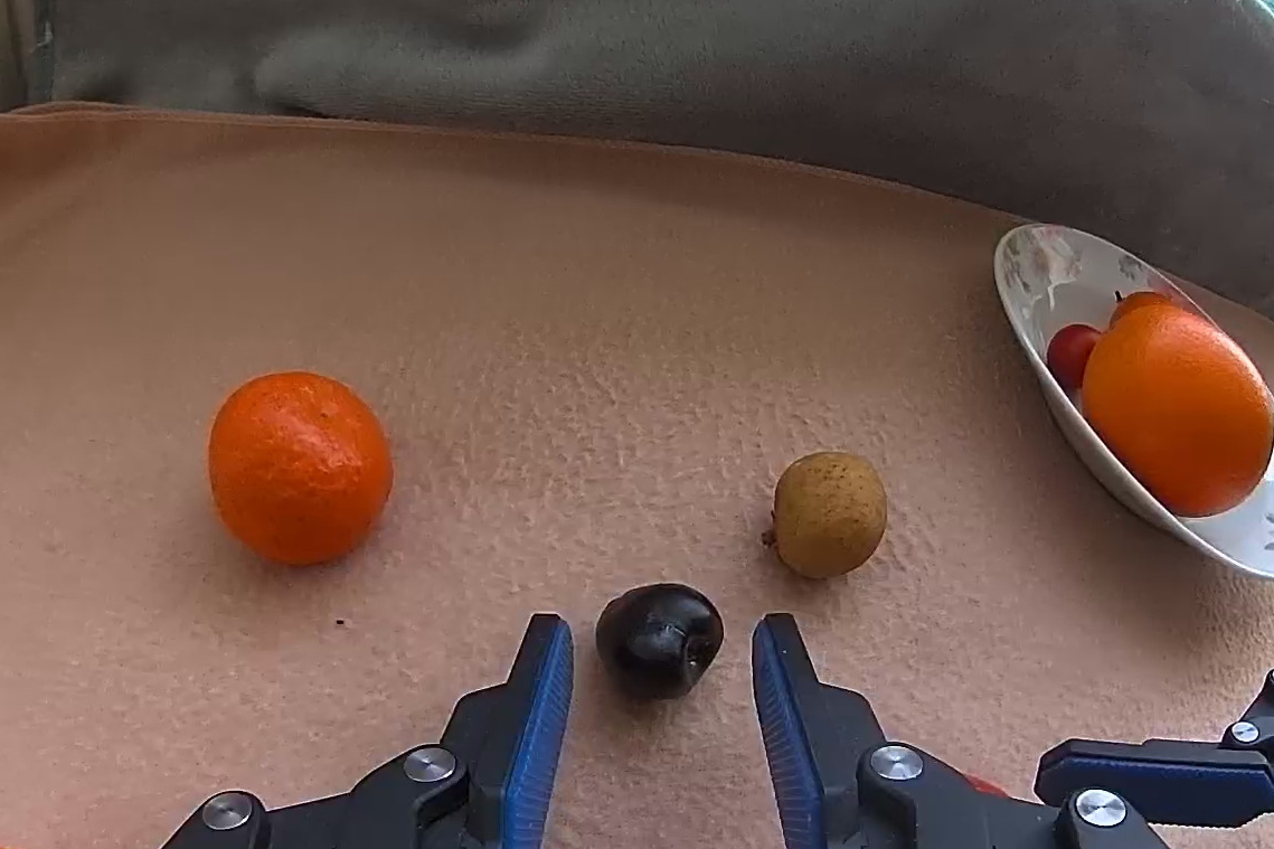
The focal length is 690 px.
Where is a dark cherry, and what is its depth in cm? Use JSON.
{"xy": [661, 634], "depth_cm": 12.5}
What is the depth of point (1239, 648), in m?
0.172
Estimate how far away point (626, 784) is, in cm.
12.1
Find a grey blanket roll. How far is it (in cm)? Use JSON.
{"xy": [1027, 44], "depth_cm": 19.8}
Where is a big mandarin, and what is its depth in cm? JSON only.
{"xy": [300, 458], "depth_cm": 11.7}
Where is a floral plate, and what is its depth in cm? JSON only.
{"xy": [1058, 276], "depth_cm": 25.1}
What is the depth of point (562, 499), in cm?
15.7
